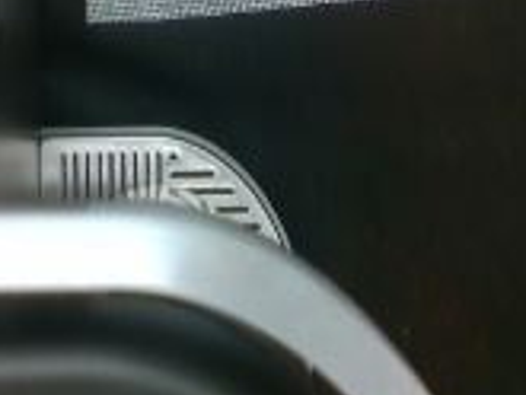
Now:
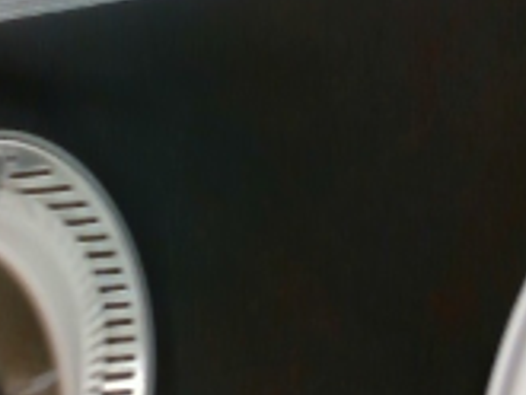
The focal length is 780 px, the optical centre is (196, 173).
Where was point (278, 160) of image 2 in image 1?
[430, 180]
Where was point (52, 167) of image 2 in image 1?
[214, 168]
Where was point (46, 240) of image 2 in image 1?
hidden
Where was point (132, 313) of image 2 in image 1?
hidden
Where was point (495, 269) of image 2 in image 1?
out of view
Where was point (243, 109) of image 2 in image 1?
[396, 126]
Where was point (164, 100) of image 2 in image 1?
[316, 110]
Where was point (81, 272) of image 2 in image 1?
hidden
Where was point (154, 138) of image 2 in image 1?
[305, 148]
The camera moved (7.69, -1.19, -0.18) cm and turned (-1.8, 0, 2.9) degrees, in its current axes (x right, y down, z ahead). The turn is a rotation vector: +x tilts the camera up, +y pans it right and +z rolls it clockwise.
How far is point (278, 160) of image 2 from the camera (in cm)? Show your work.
Match in image 1: (430, 180)
Lens distortion: small
Corrected for the turn = (430, 180) rotated by (1.8, 0, -2.9) degrees = (430, 144)
Disparity in x = 430 − 278 = 152 px
Pixels from centre = 430 − 196 = 234 px
Depth = (focal length × move right − pixels from centre × move ahead) ÷ disparity = (780 × 7.69 − 234 × (-0.18)) ÷ 152 = (5998.2 − (-42.12)) ÷ 152 = 6040.32 ÷ 152 = 39.7 cm
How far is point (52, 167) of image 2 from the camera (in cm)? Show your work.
Match in image 1: (214, 168)
Lens distortion: small
Corrected for the turn = (214, 168) rotated by (1.8, 0, -2.9) degrees = (213, 143)
Disparity in x = 213 − 52 = 161 px
Pixels from centre = 213 − 196 = 17 px
Depth = (focal length × move right − pixels from centre × move ahead) ÷ disparity = (780 × 7.69 − 17 × (-0.18)) ÷ 161 = (5998.2 − (-3.06)) ÷ 161 = 6001.26 ÷ 161 = 37.3 cm
